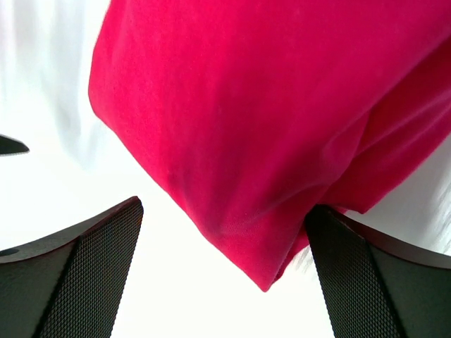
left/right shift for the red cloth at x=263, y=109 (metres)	0.017 to the right
